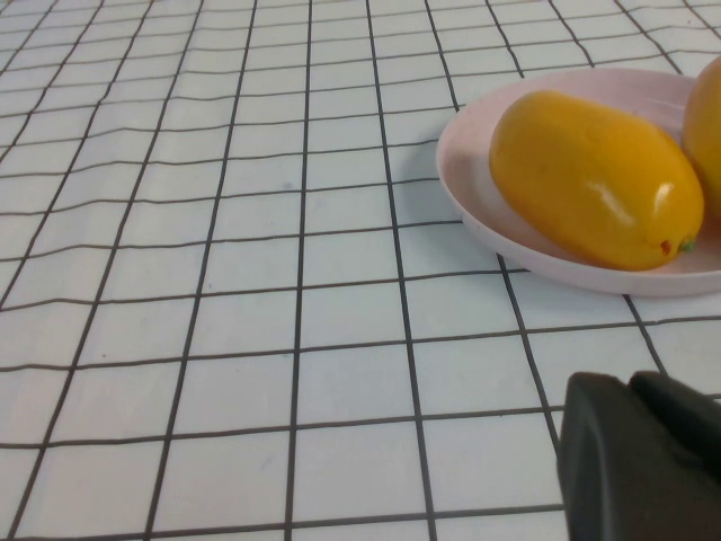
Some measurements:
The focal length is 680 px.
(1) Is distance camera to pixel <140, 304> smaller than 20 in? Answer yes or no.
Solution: Yes.
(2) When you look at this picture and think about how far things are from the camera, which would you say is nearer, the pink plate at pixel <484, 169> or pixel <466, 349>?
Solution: Pixel <466, 349>.
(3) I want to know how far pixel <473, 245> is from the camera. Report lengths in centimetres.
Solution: 33.4 cm.
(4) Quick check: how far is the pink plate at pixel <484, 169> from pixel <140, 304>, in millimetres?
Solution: 195 mm.
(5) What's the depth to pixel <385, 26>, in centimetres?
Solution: 53.9 cm.
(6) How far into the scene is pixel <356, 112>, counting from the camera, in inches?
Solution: 17.5 in.
